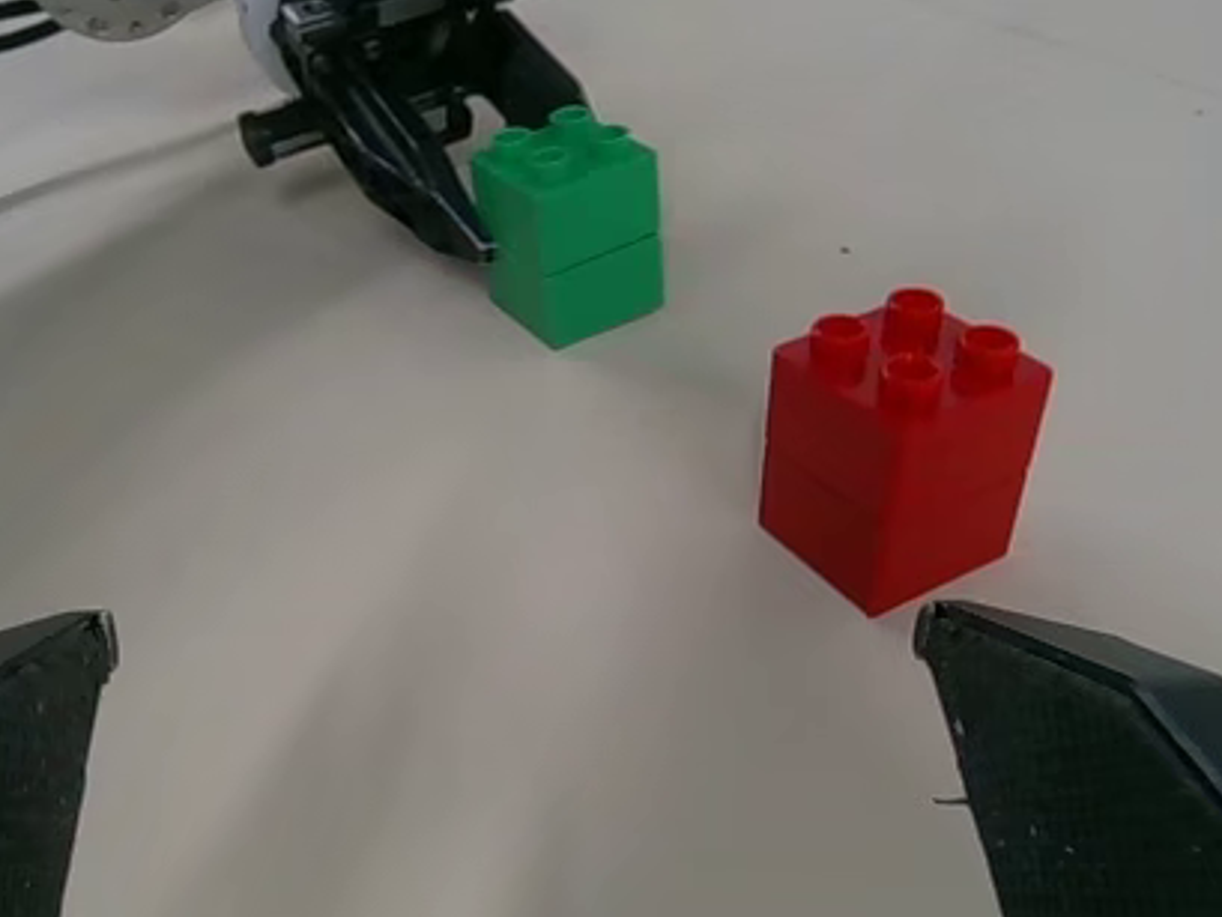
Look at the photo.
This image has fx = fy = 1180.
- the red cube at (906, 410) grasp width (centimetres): 4.1
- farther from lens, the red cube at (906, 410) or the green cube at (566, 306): green cube
